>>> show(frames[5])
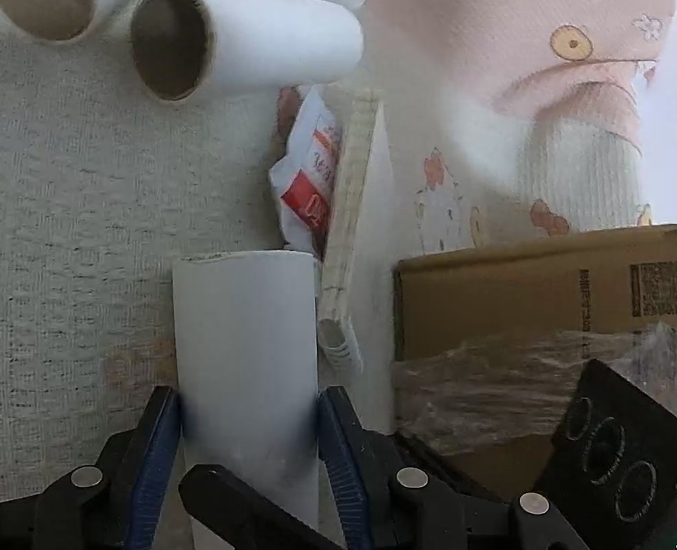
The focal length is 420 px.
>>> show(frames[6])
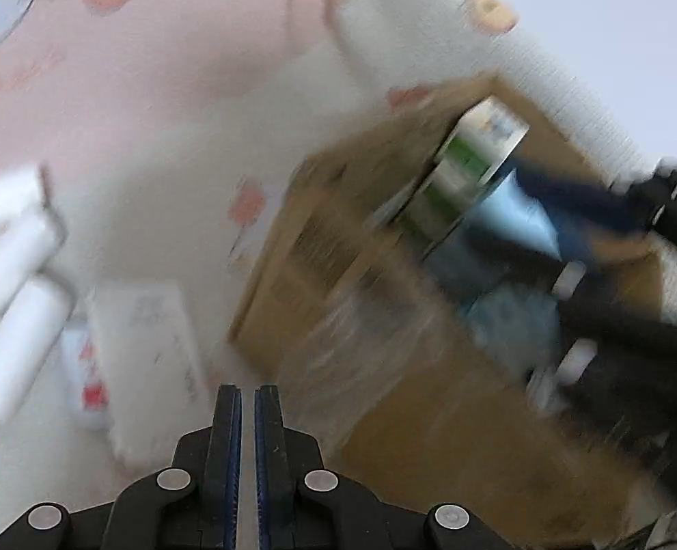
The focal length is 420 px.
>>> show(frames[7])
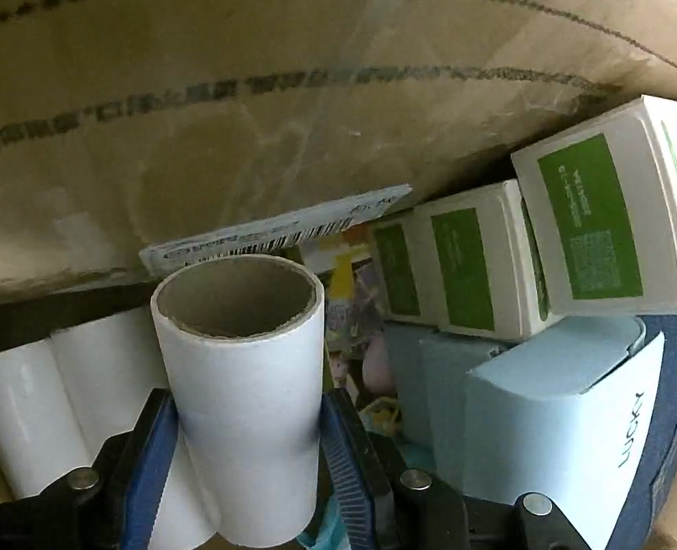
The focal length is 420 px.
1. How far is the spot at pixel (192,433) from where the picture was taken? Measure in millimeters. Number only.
99
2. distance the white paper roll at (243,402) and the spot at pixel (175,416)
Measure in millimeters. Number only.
28
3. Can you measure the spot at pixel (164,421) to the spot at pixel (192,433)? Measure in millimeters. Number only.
9
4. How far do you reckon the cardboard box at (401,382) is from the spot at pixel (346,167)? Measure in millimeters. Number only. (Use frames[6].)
106
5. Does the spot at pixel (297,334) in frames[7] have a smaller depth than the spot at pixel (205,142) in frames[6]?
yes
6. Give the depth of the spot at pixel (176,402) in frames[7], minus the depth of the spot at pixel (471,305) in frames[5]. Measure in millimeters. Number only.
-145
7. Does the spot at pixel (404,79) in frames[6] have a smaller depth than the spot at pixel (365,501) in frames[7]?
no
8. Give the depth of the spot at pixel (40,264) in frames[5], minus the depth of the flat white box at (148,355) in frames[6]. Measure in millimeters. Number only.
-182
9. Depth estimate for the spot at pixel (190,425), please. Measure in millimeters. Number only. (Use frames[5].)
108
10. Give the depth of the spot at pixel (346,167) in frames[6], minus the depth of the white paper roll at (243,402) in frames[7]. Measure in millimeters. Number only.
113
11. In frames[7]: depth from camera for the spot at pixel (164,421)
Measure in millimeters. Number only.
93
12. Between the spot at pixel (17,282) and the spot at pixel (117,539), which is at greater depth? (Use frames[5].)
spot at pixel (17,282)
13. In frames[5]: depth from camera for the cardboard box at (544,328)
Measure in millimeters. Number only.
217
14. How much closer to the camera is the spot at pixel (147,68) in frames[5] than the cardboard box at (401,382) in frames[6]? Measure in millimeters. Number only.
74
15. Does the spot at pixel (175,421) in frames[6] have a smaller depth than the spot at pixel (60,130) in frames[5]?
no
